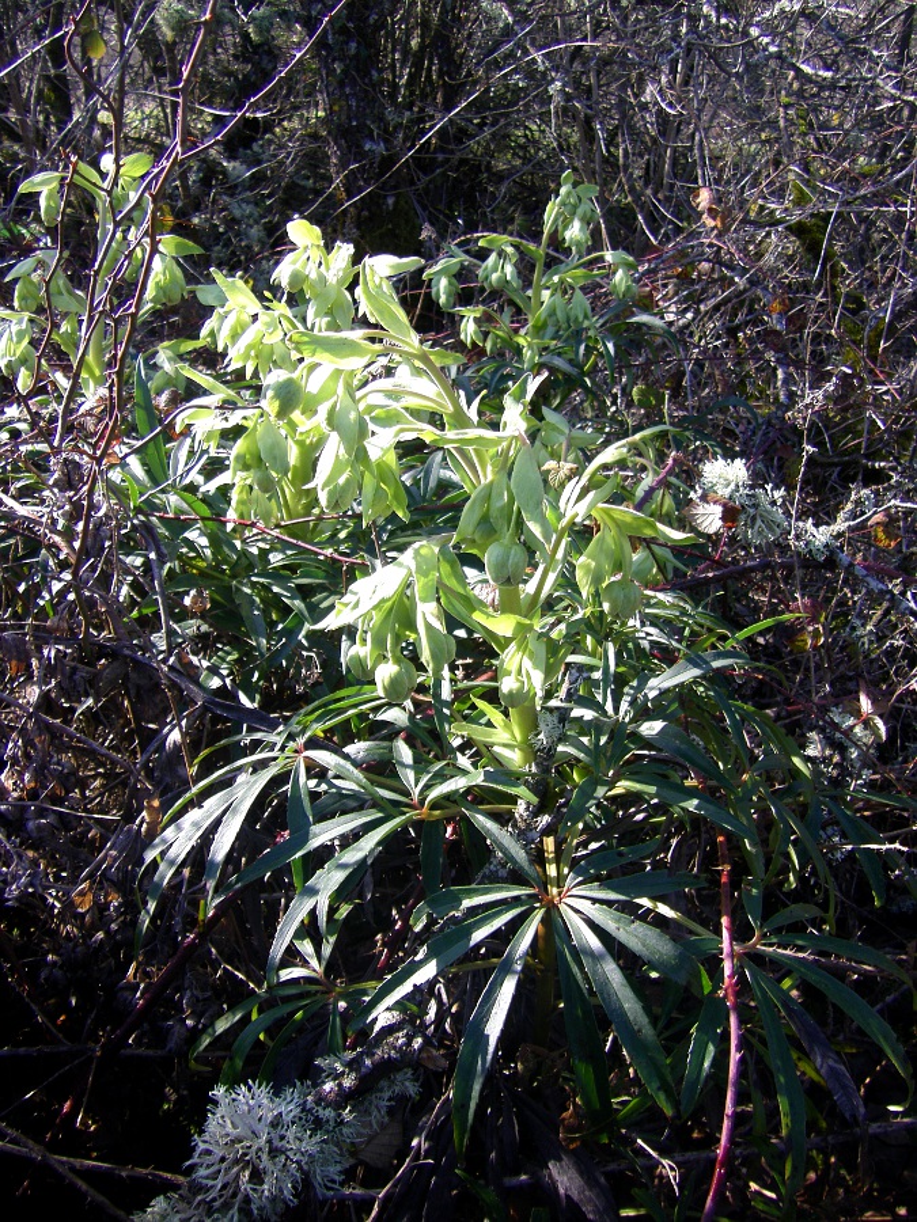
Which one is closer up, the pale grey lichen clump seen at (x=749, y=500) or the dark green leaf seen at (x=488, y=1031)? dark green leaf
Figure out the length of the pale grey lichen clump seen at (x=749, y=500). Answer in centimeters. 6
